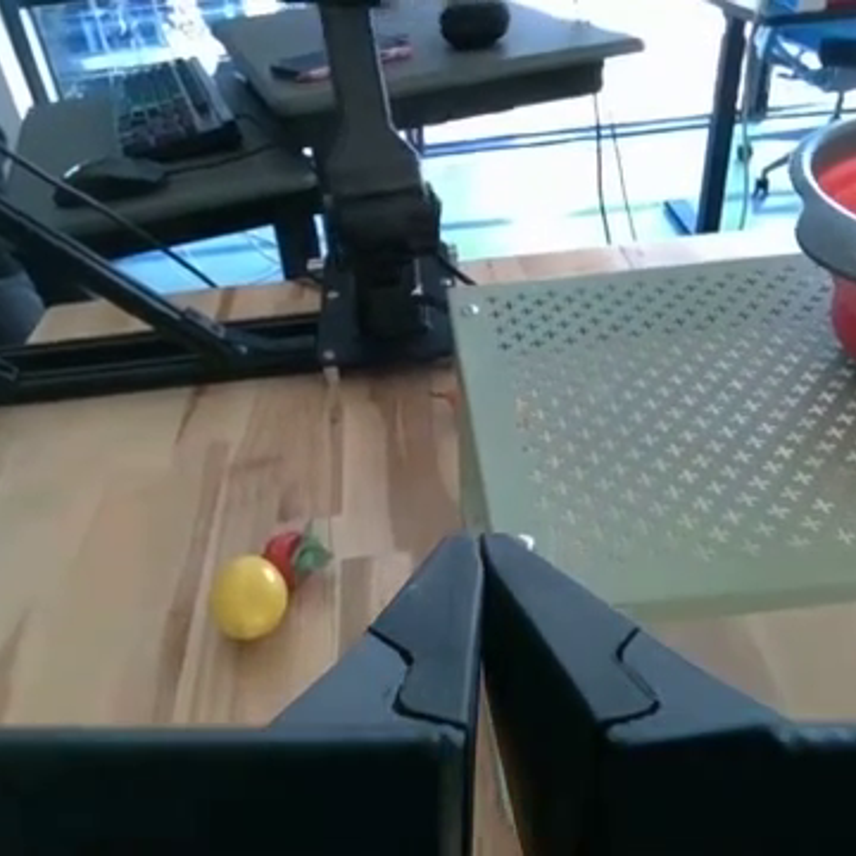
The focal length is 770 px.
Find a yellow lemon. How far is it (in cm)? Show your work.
Pixel: (248, 595)
Opposite edges: (248, 557), (248, 640)
Apparent size = 640 - 557 = 83 px
Real size ~ 4.5 cm
Depth = focal length * real size / apparent size = 770 * 4.5 / 83 = 41.7 cm
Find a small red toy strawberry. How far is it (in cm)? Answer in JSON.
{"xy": [296, 550], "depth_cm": 45.7}
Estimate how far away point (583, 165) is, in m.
3.38
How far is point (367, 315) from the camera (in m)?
0.65
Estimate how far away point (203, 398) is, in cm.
64.2
